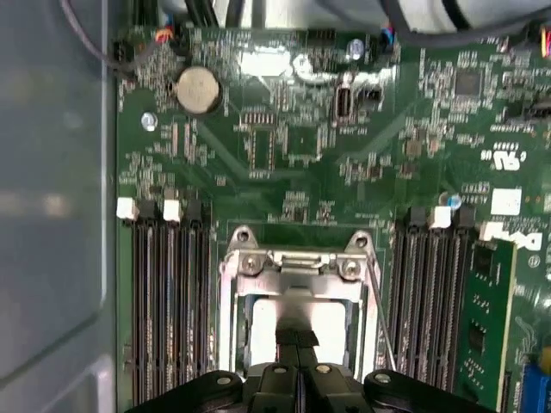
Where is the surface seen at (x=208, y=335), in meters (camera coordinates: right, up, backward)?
(-0.033, -0.062, -0.167)

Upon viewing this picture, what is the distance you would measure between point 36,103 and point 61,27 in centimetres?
3.4

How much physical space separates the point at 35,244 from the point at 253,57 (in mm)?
117

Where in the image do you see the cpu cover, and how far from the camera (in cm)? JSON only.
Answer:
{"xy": [297, 266], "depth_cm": 15.8}

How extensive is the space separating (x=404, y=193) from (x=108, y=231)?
0.14 m

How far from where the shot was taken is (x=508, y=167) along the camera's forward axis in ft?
0.51

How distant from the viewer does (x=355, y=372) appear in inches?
6.42

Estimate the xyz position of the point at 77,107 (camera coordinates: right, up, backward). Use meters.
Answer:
(-0.081, 0.042, -0.137)

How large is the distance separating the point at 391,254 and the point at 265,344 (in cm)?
7.3

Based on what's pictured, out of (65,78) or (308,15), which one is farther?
(308,15)

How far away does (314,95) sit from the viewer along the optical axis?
0.16 m

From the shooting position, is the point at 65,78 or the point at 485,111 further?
the point at 485,111

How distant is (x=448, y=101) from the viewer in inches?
6.11

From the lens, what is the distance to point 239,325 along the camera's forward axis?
0.540ft

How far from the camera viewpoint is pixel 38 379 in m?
0.12

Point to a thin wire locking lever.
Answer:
(381, 317)

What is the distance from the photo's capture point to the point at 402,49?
6.06 inches

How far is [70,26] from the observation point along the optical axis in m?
0.13
